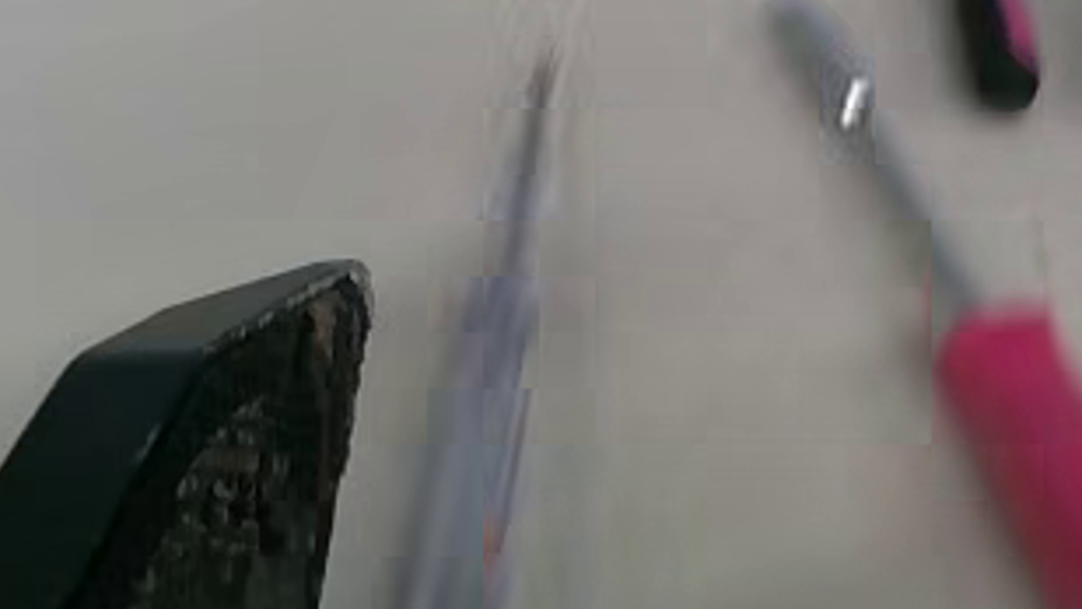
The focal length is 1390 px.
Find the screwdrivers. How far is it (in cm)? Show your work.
Position in the image: (467, 442)
Edges: (430, 394), (526, 414)
Size in the image = sqrt((526 - 430)^2 + (414 - 394)^2) = 98 px
True size: about 1.5 cm
Depth = focal length * true size / size in the image = 1390 * 1.5 / 98 = 21.3 cm
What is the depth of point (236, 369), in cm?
7.8
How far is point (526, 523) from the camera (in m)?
0.189
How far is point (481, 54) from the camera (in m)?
0.260
